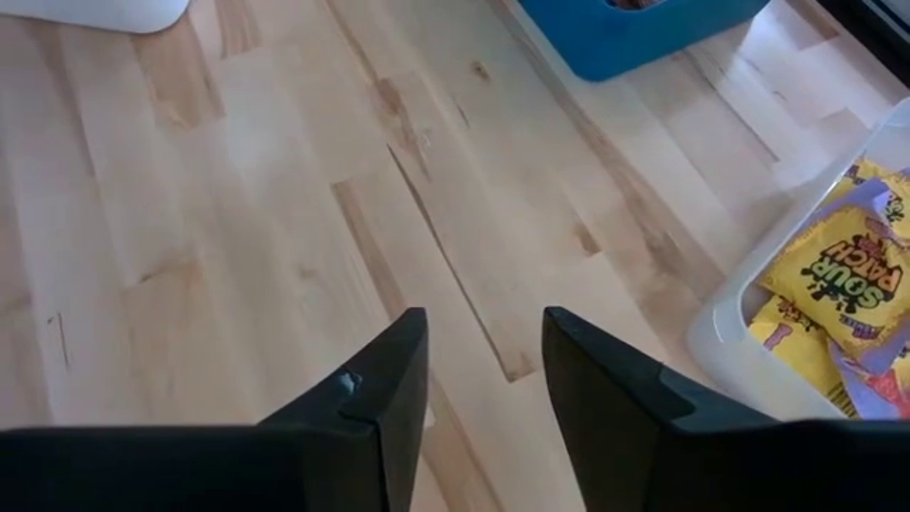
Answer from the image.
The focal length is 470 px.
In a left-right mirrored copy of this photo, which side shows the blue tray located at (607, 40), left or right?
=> left
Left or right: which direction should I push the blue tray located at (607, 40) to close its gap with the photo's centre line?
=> left
